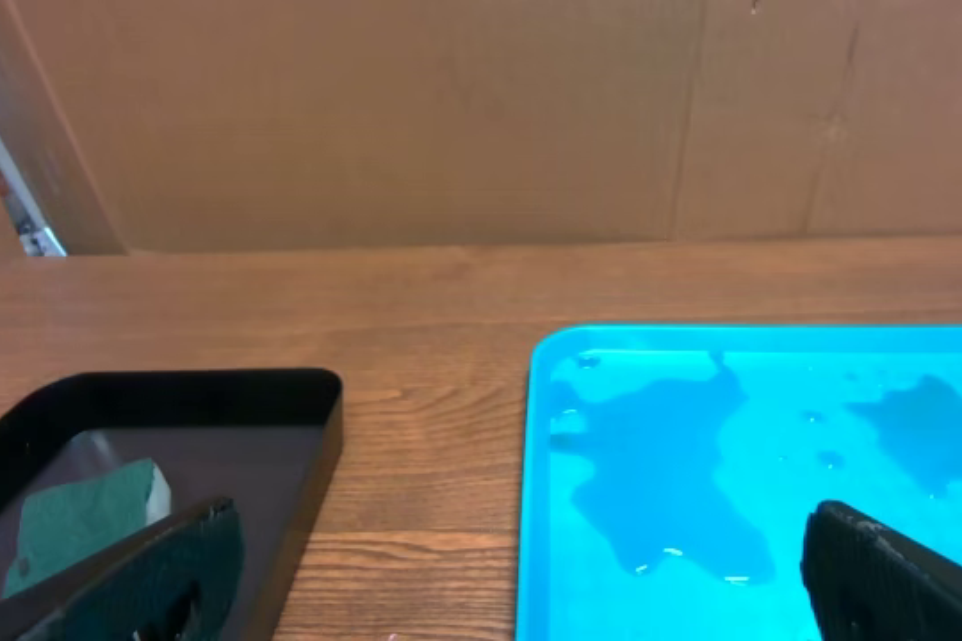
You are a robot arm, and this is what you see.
Query: Gripper needs to go left or right to reach the turquoise tray near column 706, row 428?
Result: right
Query: How far must I translate sideways so my jaws align with the black tray near column 239, row 430 in cm?
Result: left: 17.9
Query: How far does the black tray near column 239, row 430 lie from the point of view of this shot in cm? Number only.
Result: 36.2
Query: How much reach is still needed along the approach axis to get level with the turquoise tray near column 706, row 428 in cm? Number only.
Result: 21.9
